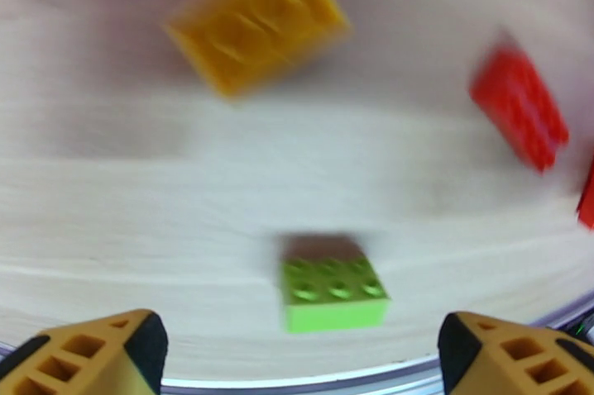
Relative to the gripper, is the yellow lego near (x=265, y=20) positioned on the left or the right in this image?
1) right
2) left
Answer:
2
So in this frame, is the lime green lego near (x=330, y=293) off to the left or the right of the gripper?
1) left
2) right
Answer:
2
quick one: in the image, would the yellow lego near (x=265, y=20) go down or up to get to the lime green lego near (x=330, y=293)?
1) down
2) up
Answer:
1
